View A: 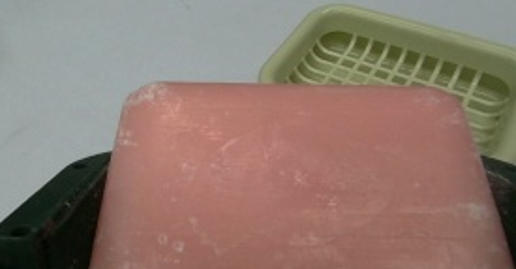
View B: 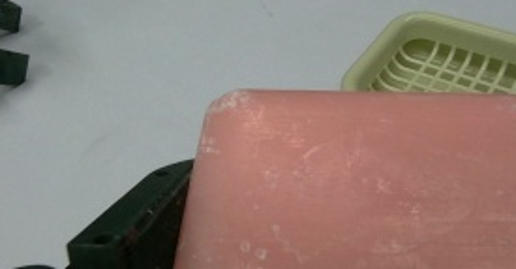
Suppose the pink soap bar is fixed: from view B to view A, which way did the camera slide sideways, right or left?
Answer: Right
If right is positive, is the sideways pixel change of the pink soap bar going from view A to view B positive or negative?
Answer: Positive
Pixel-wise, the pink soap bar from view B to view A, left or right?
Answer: Left
